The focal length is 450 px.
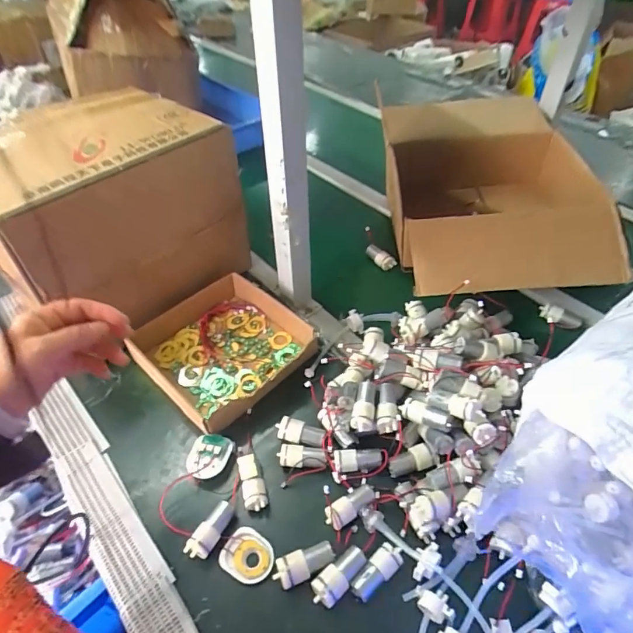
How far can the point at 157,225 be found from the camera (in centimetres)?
69.4

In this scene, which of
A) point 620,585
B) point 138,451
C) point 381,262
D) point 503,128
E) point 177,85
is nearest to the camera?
point 620,585

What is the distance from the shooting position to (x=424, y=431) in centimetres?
55.3

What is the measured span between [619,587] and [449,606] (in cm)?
15.9

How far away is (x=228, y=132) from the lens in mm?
647

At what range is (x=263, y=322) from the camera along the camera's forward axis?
2.454 ft

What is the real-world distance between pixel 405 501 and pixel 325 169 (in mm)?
839

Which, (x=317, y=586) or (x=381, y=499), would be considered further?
(x=381, y=499)

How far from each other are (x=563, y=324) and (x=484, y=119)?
52.9cm

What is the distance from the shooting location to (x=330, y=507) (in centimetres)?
52.0

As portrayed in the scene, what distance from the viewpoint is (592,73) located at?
206.6 centimetres

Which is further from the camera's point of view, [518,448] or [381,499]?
[381,499]

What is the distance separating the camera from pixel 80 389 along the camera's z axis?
0.663 m

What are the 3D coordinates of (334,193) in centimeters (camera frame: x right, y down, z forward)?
(4.4, -30.4, 110.4)

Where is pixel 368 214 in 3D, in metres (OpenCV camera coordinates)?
(0.119, -0.237, 1.032)

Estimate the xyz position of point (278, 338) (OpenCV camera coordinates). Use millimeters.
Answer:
(-61, 35, 723)

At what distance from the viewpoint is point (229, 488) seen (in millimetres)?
561

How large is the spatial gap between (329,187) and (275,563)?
2.833 ft

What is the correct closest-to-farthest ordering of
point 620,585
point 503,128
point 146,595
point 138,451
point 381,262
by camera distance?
1. point 620,585
2. point 146,595
3. point 138,451
4. point 381,262
5. point 503,128

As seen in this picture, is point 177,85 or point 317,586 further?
point 177,85

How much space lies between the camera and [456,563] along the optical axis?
0.490m

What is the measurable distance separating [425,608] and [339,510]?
0.128 meters

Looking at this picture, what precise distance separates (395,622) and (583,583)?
194 mm
